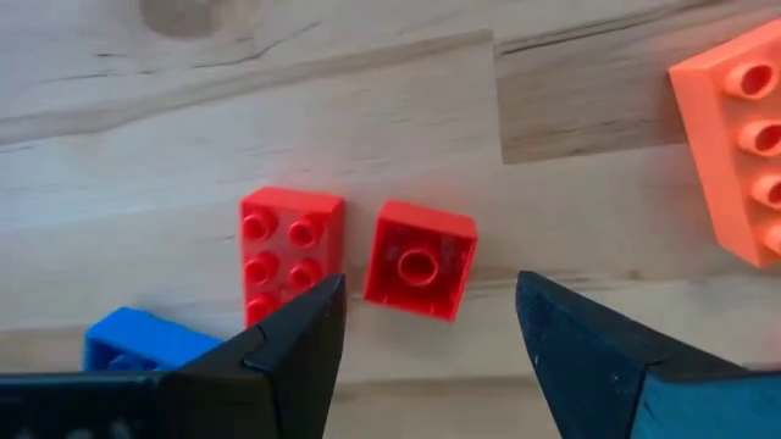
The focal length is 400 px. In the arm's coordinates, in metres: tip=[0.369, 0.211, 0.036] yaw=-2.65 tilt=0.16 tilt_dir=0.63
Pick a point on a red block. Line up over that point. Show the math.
Red block: pixel (424, 237)
Going straight down, the gripper lands at: (441, 251)
Offset right in the image ≈ -0.007 m
Offset up in the image ≈ 0.005 m
Image right, in the arm's axes = (cos(yaw), sin(yaw)) = (cos(-2.65), sin(-2.65)) = (-0.882, -0.472)
Image up, in the arm's axes = (-sin(yaw), cos(yaw)) = (0.472, -0.882)
Move = offset right · image right + offset up · image up = -0.007 · (-0.882, -0.472) + 0.005 · (0.472, -0.882) = (0.009, -0.001) m
New position = tip + move = (0.369, 0.211) + (0.009, -0.001) = (0.378, 0.210) m
Length of the move = √(0.009² + (-0.001)²) = 0.009 m
Lined up before the move (within 0.02 m)? 0.009 < 0.02, so yes
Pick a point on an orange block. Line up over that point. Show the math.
Orange block: pixel (725, 81)
Going straight down, the gripper lands at: (441, 251)
Offset right in the image ≈ 0.071 m
Offset up in the image ≈ 0.055 m
Image right, in the arm's axes = (cos(yaw), sin(yaw)) = (cos(-2.65), sin(-2.65)) = (-0.882, -0.472)
Image up, in the arm's axes = (-sin(yaw), cos(yaw)) = (0.472, -0.882)
Move = offset right · image right + offset up · image up = 0.071 · (-0.882, -0.472) + 0.055 · (0.472, -0.882) = (-0.037, -0.082) m
New position = tip + move = (0.369, 0.211) + (-0.037, -0.082) = (0.332, 0.129) m
Length of the move = √((-0.037)² + (-0.082)²) = 0.090 m
Lined up before the move (within 0.02 m)? 0.090 ≥ 0.02, so no
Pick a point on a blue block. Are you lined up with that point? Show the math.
Blue block: pixel (134, 342)
Going straight down, the gripper lands at: (441, 251)
Offset right in the image ≈ -0.121 m
Offset up in the image ≈ -0.046 m
Image right, in the arm's axes = (cos(yaw), sin(yaw)) = (cos(-2.65), sin(-2.65)) = (-0.882, -0.472)
Image up, in the arm's axes = (-sin(yaw), cos(yaw)) = (0.472, -0.882)
Move = offset right · image right + offset up · image up = -0.121 · (-0.882, -0.472) + (-0.046) · (0.472, -0.882) = (0.085, 0.098) m
New position = tip + move = (0.369, 0.211) + (0.085, 0.098) = (0.454, 0.309) m
Length of the move = √(0.085² + 0.098²) = 0.130 m
Lined up (within 0.02 m)? 0.130 ≥ 0.02, so no
